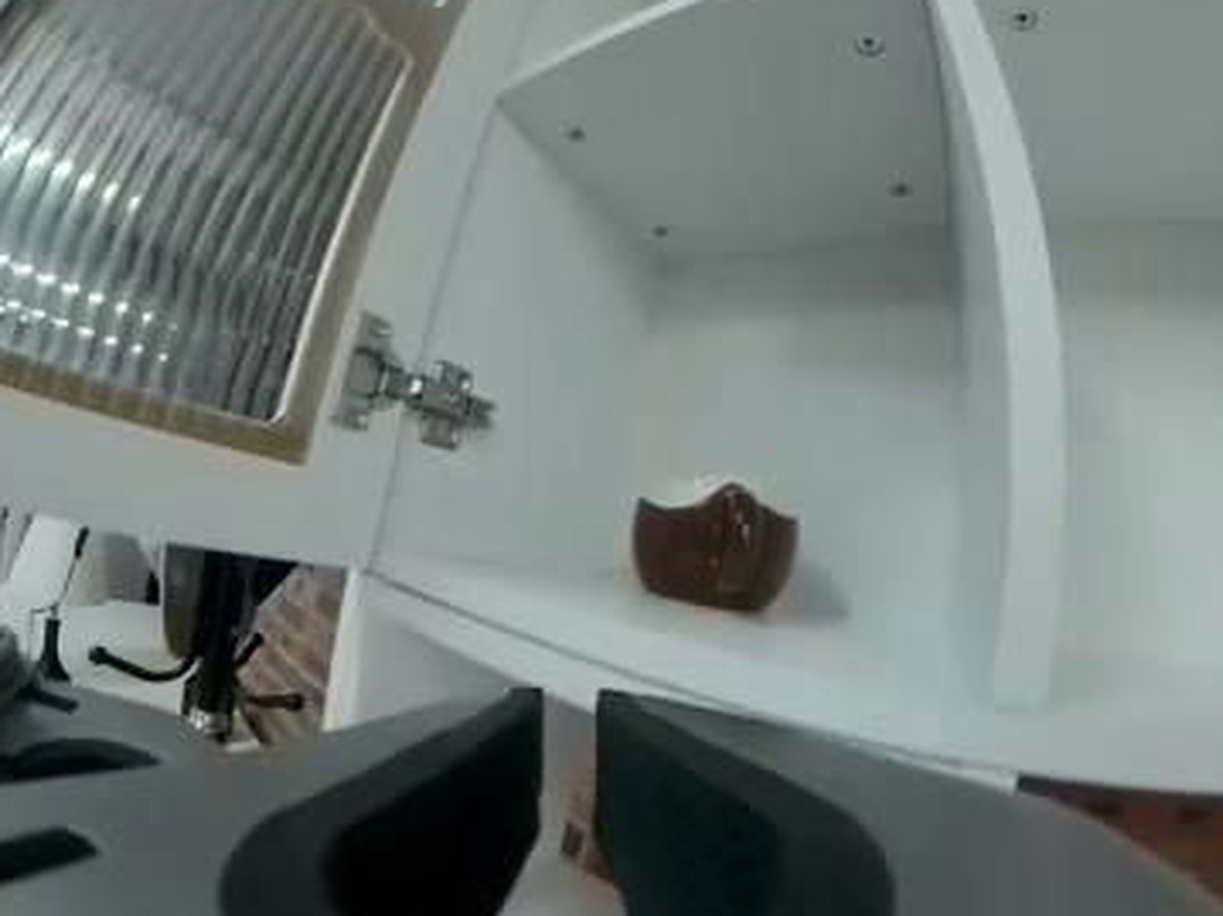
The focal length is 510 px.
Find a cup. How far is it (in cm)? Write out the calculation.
Location: (713, 549)
Edge pixels: (631, 546), (795, 546)
Apparent size = 795 - 631 = 164 px
Actual size ≈ 9.1 cm
Distance from the camera = focal length * actual size / apparent size = 510 * 9.1 / 164 = 28.3 cm
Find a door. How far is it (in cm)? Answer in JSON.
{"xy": [189, 154], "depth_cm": 18.7}
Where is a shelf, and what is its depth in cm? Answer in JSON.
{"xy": [901, 713], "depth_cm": 10.9}
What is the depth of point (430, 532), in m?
0.292
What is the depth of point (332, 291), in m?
0.243
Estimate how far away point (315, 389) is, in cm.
23.8
